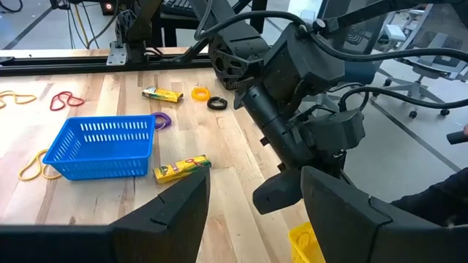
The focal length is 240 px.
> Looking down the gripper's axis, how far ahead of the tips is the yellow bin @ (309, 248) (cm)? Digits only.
14.5
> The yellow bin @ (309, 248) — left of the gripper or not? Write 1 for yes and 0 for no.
0
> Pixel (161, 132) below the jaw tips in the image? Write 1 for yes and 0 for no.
0
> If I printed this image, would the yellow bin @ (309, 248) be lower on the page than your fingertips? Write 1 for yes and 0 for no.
1
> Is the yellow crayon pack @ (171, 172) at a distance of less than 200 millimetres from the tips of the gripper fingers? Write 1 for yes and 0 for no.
0
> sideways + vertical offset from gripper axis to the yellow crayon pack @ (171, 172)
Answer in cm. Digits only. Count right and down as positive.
-11.9, 14.0
